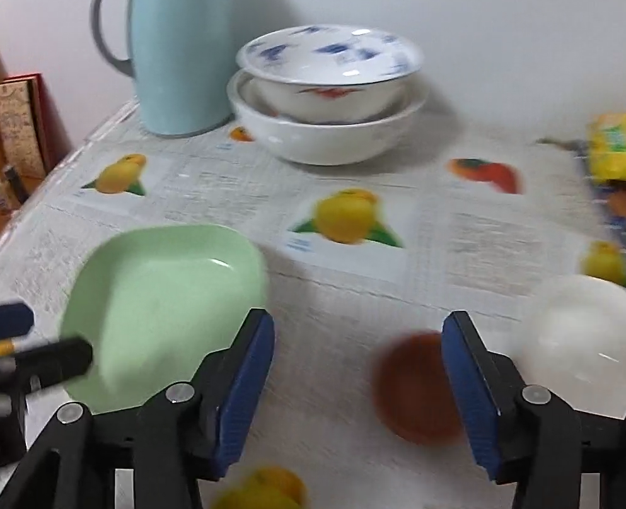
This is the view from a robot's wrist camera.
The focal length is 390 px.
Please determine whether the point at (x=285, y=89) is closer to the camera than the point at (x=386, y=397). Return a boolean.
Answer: False
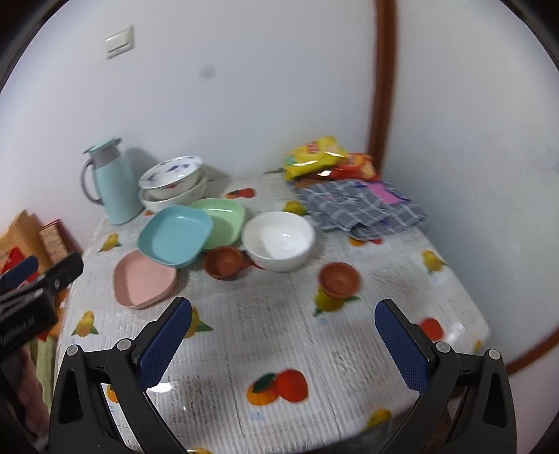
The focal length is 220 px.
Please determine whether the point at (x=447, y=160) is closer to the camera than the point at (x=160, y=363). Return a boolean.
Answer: False
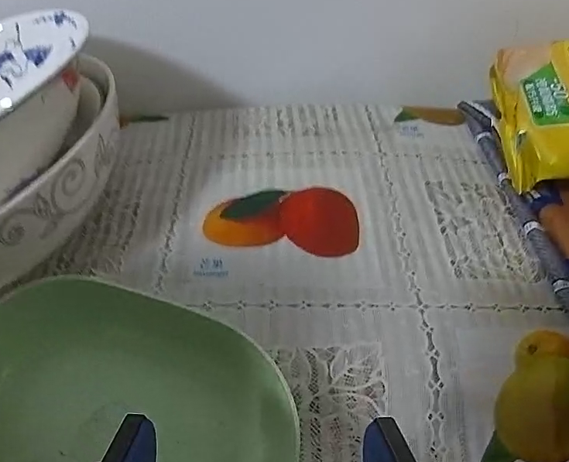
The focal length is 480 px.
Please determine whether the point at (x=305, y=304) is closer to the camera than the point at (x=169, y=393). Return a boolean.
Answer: False
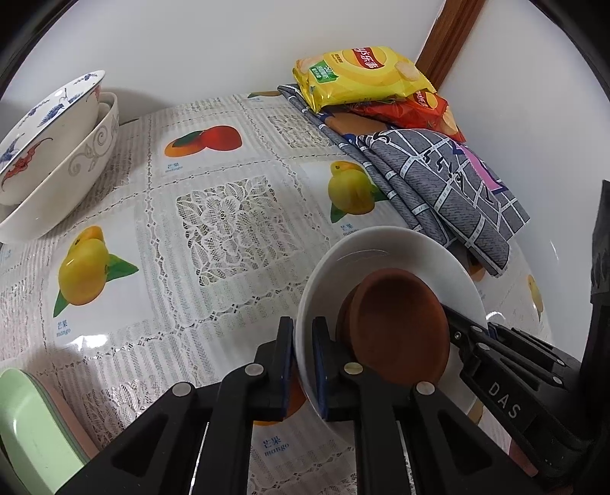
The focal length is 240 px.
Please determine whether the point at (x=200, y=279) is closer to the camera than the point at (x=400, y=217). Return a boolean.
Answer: True
